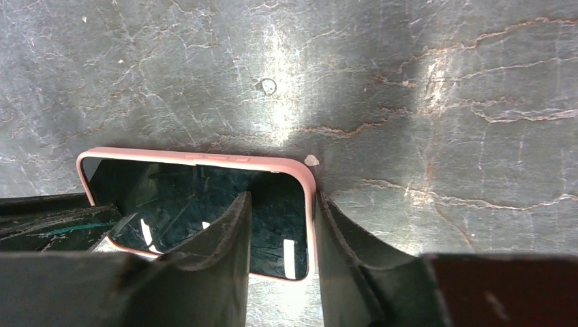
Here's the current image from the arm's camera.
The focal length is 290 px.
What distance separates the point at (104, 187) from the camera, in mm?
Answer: I'd say 184 mm.
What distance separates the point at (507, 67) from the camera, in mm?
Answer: Roughly 105 mm.
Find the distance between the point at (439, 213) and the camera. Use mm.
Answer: About 137 mm.
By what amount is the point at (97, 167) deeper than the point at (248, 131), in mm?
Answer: About 32 mm.
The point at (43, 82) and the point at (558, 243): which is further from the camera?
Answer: The point at (43, 82) is the farther one.
